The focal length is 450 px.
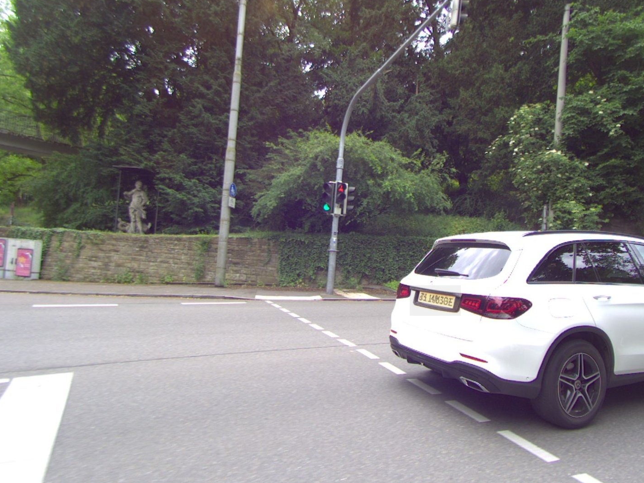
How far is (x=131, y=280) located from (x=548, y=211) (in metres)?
13.9

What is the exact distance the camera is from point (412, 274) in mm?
3702

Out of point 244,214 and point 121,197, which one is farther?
point 121,197

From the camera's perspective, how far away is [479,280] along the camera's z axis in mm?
3526

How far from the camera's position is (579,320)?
148 inches

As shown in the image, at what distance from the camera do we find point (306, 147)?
14.3 metres

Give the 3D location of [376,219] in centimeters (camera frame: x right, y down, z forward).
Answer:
(249, -97, 2075)

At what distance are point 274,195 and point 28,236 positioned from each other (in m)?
8.32

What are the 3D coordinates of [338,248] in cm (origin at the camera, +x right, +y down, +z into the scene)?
(56, 22, 1522)

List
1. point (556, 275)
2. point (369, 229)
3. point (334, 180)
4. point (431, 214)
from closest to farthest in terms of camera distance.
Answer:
point (556, 275) → point (334, 180) → point (369, 229) → point (431, 214)

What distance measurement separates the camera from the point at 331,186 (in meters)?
12.9

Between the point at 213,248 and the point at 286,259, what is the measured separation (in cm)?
240

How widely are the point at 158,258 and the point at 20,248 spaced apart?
183 inches

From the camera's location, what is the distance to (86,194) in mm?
20341

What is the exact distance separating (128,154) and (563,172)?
1712 cm

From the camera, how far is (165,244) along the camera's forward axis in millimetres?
14942

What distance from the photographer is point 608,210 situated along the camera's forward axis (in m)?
15.7

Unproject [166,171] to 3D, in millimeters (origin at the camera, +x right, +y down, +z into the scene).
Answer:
(-6256, -2699, 18045)

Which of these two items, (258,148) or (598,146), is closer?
(598,146)

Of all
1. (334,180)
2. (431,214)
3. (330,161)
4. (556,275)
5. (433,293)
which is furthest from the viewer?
(431,214)

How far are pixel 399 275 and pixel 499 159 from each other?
1598cm

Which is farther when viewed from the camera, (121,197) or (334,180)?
(121,197)

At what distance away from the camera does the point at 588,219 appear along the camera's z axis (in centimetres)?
1460
